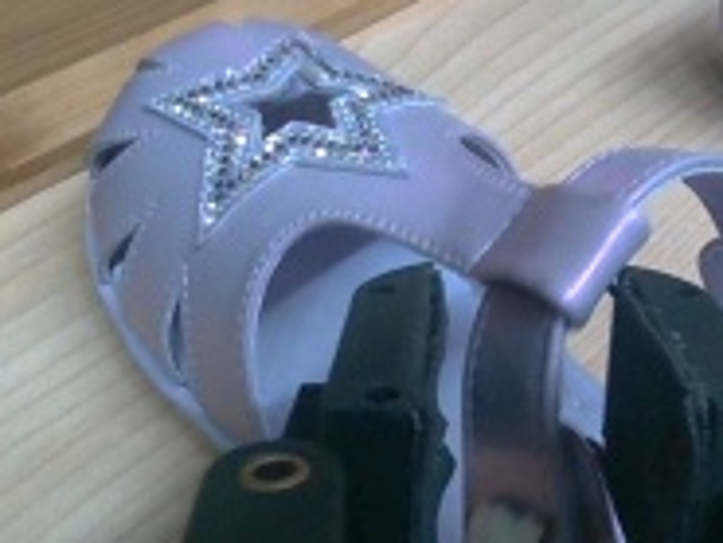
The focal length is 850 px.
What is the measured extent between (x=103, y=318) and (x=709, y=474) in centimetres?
12.9

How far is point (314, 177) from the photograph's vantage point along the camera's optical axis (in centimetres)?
12.8

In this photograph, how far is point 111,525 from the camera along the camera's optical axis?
147 mm

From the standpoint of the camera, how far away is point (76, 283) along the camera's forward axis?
6.92 inches

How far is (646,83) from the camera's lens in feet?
0.719

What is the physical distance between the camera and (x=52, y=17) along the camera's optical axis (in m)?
0.215

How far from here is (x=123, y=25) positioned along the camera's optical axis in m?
0.216

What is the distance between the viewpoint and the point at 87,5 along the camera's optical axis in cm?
21.9

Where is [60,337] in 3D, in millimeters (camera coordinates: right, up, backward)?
(-57, -13, -168)

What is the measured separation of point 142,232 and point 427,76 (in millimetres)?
103

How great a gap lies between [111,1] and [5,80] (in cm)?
3.5

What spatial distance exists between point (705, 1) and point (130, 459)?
0.200 m

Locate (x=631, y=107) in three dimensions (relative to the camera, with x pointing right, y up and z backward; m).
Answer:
(0.069, 0.042, -0.213)

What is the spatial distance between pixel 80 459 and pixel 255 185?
63mm

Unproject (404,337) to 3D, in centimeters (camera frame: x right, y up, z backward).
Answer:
(0.5, -0.7, -8.8)

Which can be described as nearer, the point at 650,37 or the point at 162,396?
the point at 162,396

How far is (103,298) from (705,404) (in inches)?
5.12

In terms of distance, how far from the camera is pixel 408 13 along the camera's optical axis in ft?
0.752

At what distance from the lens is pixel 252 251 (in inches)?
4.77

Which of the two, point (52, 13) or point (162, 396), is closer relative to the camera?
point (162, 396)
